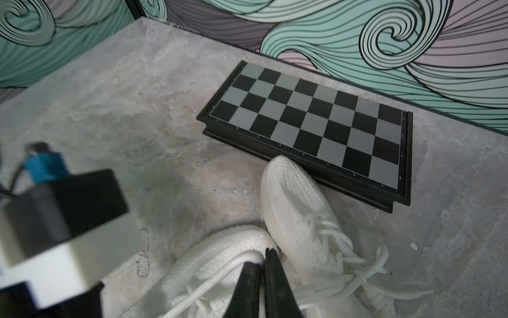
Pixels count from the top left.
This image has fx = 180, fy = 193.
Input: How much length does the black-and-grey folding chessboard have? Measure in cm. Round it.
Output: That's around 32cm.
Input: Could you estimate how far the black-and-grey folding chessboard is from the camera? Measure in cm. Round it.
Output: Roughly 29cm.
